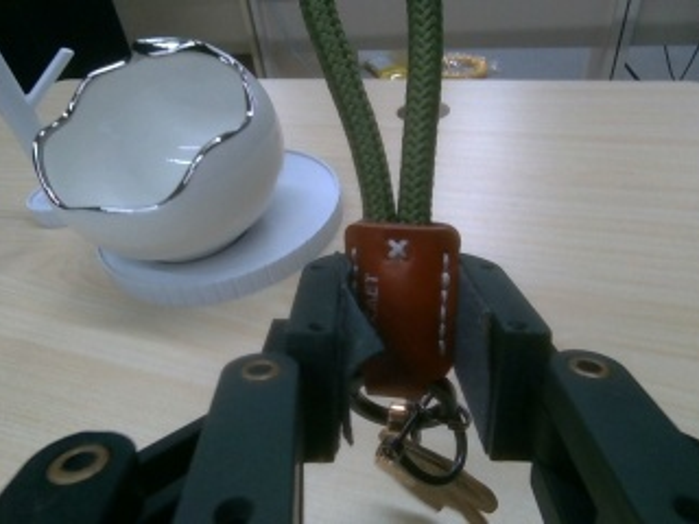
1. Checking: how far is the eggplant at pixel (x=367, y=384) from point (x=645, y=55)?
I can't spot any eggplant.
